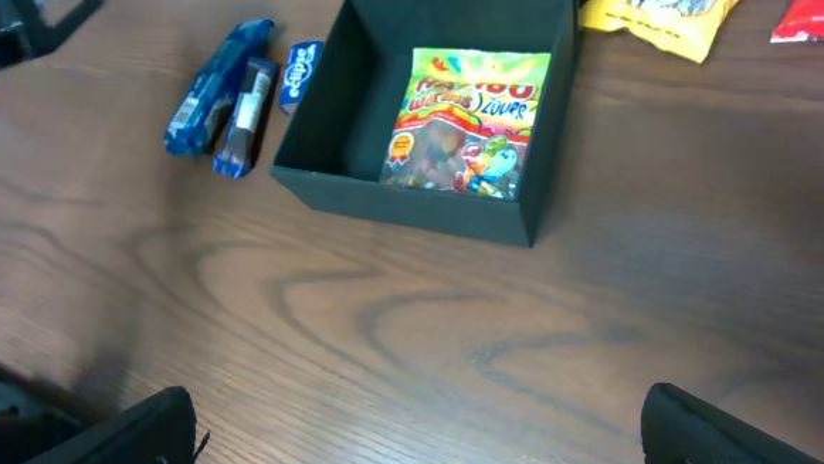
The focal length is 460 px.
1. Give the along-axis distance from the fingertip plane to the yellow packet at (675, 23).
32 cm
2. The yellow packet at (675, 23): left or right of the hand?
Right
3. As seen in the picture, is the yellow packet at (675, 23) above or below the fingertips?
Above
